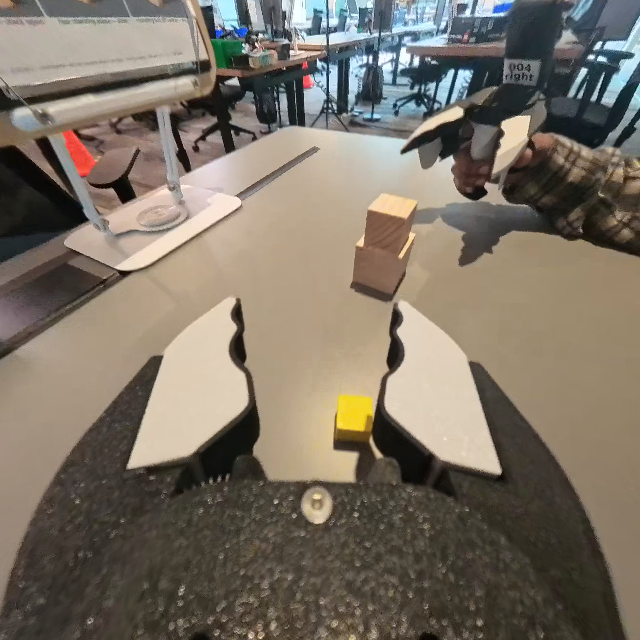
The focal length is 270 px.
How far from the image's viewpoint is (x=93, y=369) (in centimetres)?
24.6

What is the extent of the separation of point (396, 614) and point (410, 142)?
0.407 m

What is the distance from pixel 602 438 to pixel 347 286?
0.815 feet

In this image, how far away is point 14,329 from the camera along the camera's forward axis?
27.8cm

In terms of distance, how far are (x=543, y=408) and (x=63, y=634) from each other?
28.0 cm

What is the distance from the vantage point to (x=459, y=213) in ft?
1.393

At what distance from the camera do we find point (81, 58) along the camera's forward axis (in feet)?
0.849

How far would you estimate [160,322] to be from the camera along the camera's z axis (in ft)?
0.931

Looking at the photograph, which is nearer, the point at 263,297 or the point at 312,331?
the point at 312,331

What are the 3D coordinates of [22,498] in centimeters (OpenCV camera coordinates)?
(-19.9, 12.0, 18.0)

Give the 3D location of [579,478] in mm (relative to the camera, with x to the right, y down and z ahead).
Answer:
(177, 108, 183)

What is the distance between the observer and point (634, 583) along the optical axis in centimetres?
14.9

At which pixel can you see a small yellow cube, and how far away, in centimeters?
(354, 423), 18.5 centimeters

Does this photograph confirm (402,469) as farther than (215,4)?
No

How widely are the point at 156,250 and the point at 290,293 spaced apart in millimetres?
204

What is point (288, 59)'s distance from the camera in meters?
2.145

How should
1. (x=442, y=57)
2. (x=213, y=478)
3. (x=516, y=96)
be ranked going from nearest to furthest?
(x=213, y=478) → (x=516, y=96) → (x=442, y=57)

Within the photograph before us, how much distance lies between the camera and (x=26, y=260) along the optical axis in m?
0.358
